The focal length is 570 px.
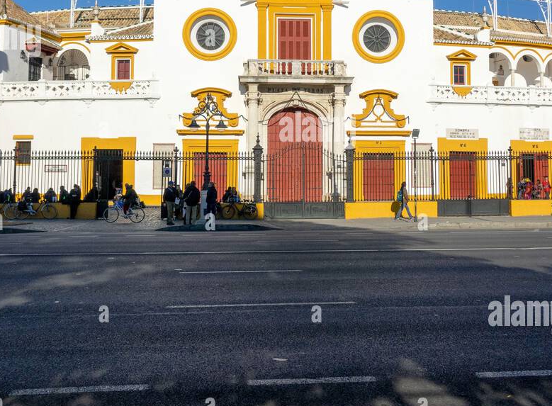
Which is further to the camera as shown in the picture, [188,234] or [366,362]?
[188,234]

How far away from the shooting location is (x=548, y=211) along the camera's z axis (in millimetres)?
25022

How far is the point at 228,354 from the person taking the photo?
541 cm

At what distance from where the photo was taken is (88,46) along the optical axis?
39.5 m

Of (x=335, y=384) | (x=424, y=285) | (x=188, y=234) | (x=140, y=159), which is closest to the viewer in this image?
(x=335, y=384)

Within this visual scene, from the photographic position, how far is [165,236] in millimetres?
17833

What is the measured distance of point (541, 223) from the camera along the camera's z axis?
2077cm

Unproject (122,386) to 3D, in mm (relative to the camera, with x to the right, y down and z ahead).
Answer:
(-1185, 1418, 4617)

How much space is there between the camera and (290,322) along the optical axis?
21.4ft

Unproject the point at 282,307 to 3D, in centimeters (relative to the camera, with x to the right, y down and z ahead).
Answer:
(9, 131, 730)

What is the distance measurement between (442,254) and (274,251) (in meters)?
3.74

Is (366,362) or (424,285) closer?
(366,362)

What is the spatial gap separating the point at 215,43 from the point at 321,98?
661cm

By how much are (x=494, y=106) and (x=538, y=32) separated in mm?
18472

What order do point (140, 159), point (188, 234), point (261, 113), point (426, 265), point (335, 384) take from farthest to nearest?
1. point (261, 113)
2. point (140, 159)
3. point (188, 234)
4. point (426, 265)
5. point (335, 384)

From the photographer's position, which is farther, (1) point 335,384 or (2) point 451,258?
(2) point 451,258

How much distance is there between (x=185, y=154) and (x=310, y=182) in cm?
657

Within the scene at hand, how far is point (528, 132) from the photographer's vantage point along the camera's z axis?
101 ft

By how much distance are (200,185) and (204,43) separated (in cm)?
791

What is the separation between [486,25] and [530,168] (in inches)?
414

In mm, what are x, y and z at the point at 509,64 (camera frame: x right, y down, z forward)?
(16377, -9692, 38154)

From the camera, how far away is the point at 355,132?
2946 centimetres

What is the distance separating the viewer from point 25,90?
3129 centimetres
